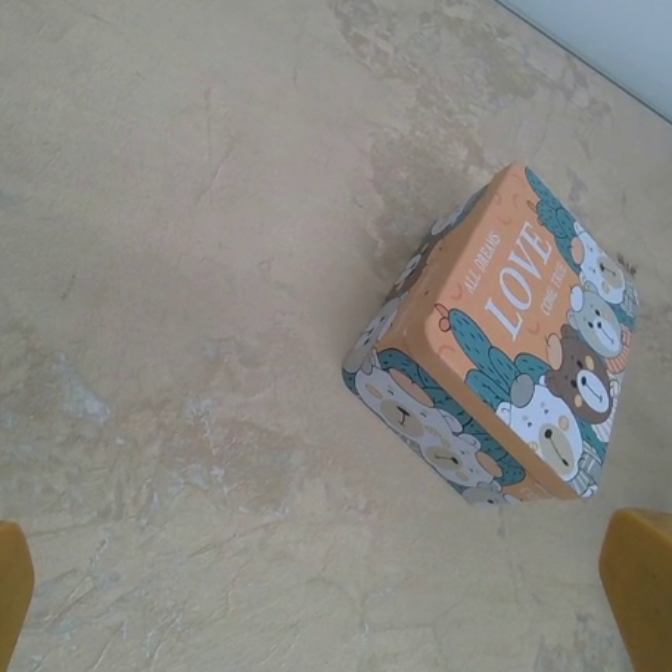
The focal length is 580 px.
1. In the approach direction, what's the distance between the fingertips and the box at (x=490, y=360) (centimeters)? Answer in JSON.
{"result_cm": 18.1}
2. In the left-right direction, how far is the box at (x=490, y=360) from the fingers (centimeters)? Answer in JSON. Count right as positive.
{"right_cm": 8.5}
